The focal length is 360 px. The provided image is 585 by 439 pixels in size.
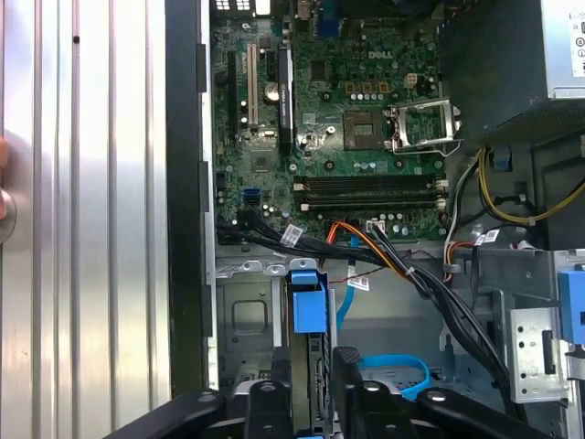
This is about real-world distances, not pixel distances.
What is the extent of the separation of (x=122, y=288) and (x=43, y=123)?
0.662 feet

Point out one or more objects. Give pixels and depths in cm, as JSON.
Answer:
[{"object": "disk", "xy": [306, 309], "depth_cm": 23.5}, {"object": "green motherboard", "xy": [366, 110], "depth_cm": 38.8}, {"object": "grey sheet-metal drive cage", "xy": [245, 315], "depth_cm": 38.5}]

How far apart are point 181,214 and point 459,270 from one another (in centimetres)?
27.0

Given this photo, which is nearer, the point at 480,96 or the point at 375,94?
the point at 480,96

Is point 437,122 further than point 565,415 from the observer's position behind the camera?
Yes

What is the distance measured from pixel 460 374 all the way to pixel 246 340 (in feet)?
0.738

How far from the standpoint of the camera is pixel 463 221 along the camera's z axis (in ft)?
1.290

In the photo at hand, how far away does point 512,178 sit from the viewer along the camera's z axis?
403 millimetres

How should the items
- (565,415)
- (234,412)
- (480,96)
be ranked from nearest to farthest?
(234,412) → (565,415) → (480,96)

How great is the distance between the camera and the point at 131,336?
0.382 m

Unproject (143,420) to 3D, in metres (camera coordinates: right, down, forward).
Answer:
(-0.040, 0.053, 0.097)

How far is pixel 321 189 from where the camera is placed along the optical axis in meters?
0.371

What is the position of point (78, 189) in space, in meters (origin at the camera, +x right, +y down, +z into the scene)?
(-0.230, -0.038, 0.389)

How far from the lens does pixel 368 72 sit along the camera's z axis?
1.283 feet

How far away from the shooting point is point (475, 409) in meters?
0.107

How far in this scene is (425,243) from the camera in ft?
1.289

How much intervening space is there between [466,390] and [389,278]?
0.429 ft

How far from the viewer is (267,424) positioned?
3.59 inches
